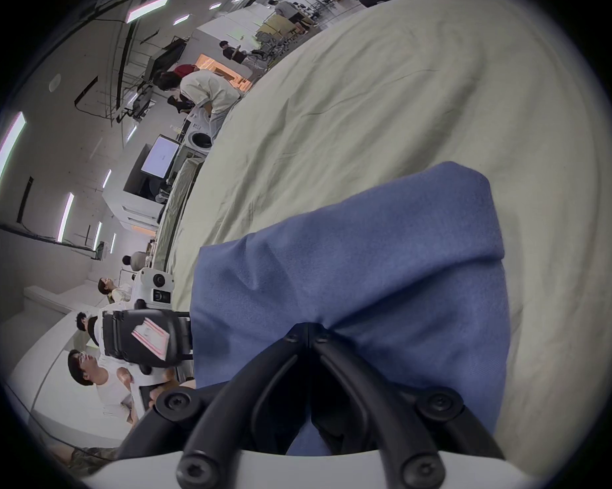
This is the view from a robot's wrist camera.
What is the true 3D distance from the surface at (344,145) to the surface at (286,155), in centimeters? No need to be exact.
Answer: 9 centimeters.
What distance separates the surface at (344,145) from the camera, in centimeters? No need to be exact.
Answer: 15 centimeters.
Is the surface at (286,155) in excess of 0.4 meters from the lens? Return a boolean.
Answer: False
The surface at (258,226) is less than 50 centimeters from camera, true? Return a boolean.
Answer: True
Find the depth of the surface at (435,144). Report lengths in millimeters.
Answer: 91 millimeters.
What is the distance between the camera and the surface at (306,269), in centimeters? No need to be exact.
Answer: 11 centimeters.
